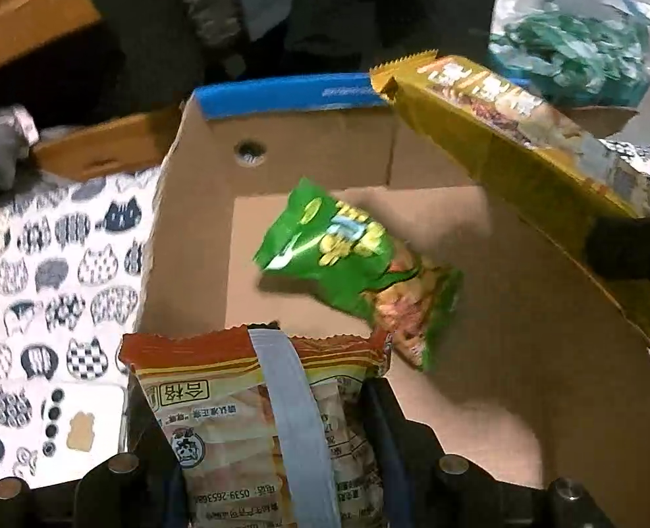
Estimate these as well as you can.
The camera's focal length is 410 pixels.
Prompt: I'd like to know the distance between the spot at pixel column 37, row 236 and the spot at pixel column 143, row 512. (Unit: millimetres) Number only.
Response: 364

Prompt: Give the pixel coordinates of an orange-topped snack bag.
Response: column 269, row 444

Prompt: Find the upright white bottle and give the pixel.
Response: no upright white bottle in this image

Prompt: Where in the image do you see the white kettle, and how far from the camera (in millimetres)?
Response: not found

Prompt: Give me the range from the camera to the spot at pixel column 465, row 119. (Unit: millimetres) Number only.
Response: 129

